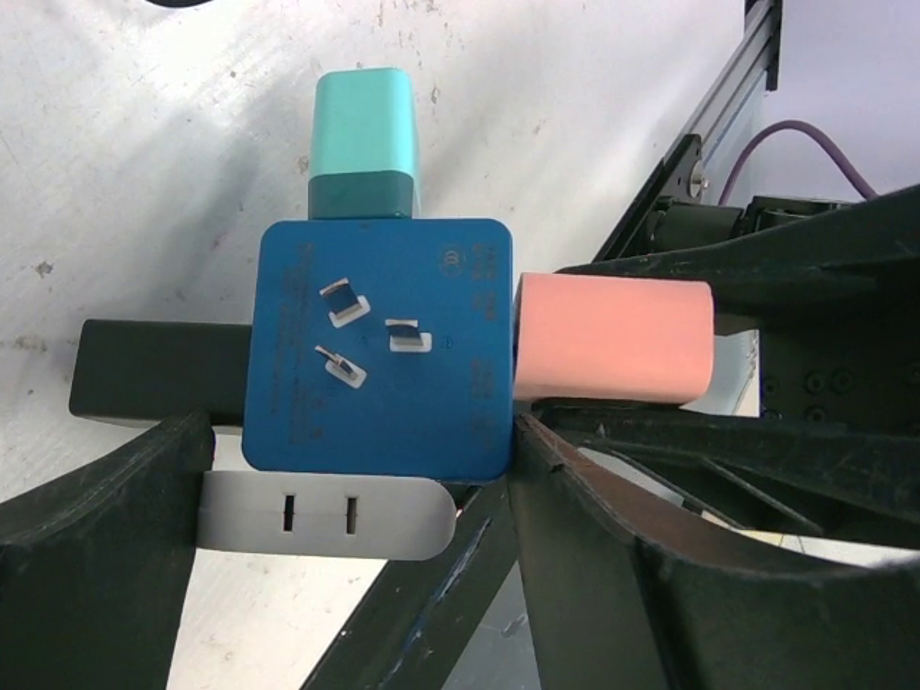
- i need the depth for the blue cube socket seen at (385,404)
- 0.138 metres from the camera.
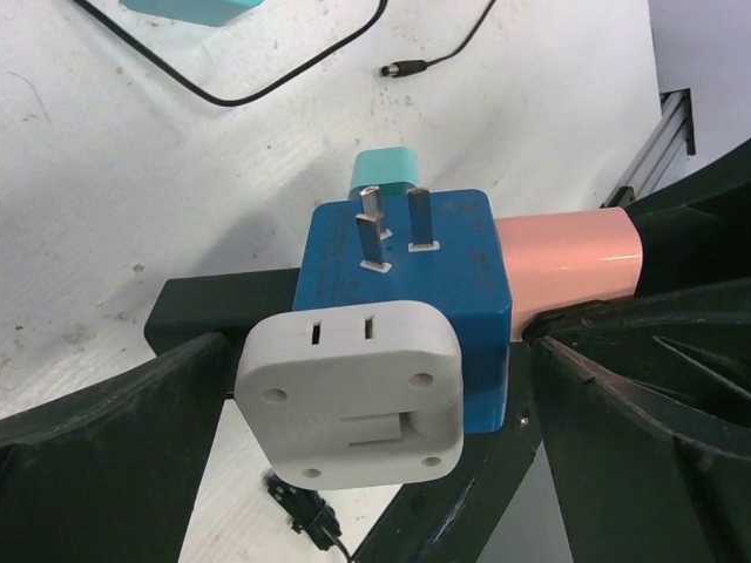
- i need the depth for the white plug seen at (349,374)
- 0.117 metres from the camera.
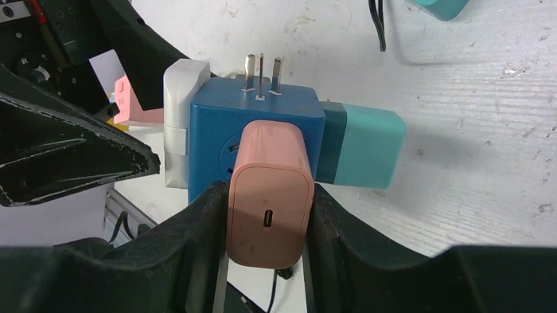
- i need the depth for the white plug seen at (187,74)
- 0.165 metres from the camera.
